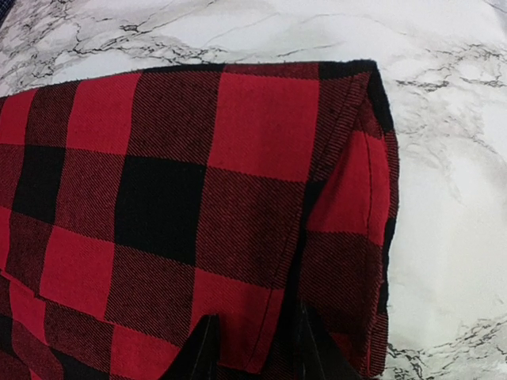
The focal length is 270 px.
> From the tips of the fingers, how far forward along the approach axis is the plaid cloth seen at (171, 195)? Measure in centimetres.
3 cm
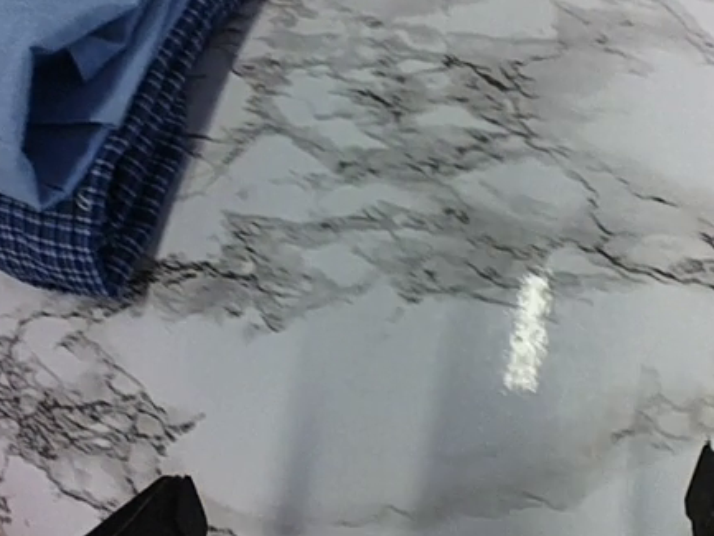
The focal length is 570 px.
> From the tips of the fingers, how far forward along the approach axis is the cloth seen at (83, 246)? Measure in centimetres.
7 cm
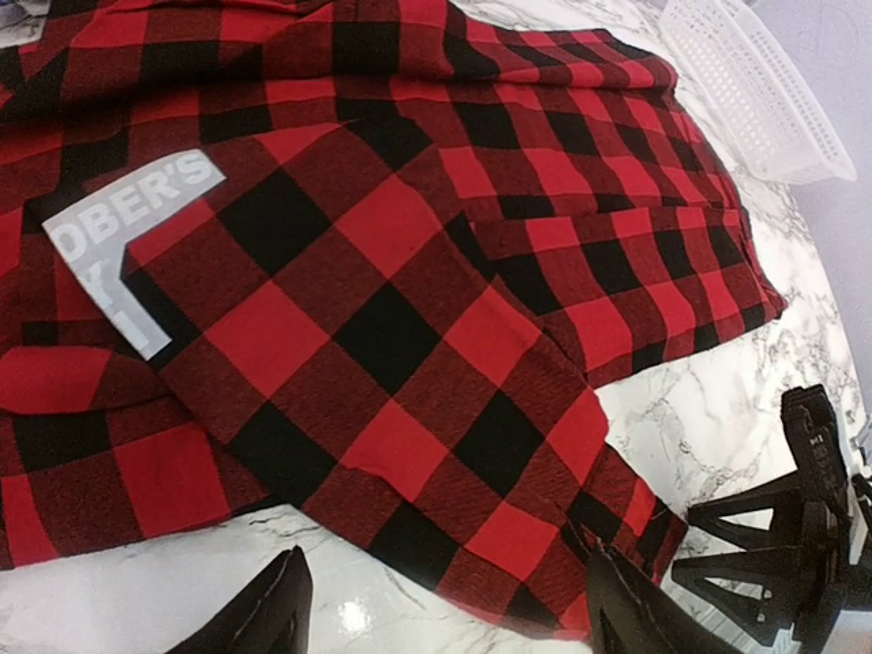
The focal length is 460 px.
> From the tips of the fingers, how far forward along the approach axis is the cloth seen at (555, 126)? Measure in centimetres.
28 cm
